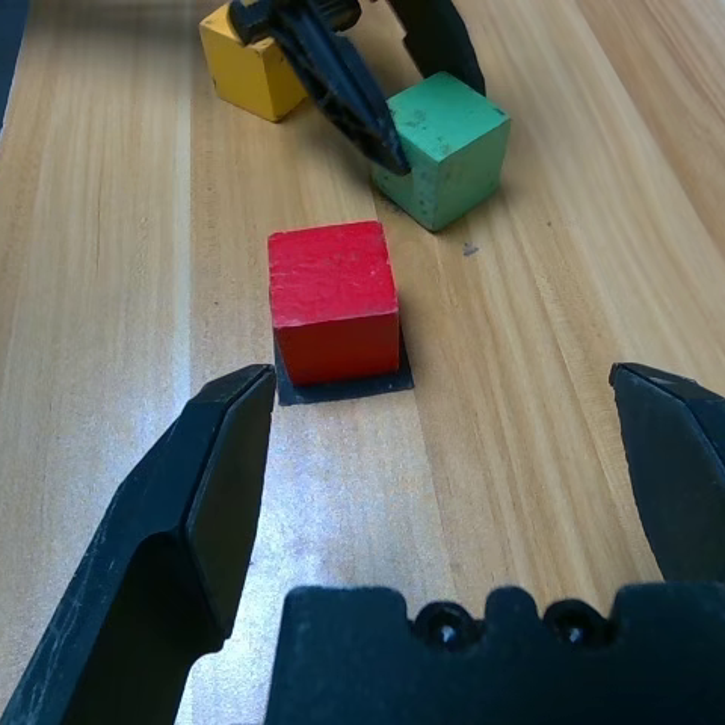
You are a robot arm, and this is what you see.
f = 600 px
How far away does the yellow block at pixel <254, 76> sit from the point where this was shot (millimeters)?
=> 262 millimeters or so.
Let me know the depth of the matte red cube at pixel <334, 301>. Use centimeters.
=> Somewhere near 18.2 centimeters.
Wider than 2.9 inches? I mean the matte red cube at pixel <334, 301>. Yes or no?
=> No
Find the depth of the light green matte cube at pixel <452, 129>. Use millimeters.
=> Somewhere near 219 millimeters.
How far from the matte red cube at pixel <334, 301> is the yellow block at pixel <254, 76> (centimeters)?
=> Just about 14.2 centimeters.
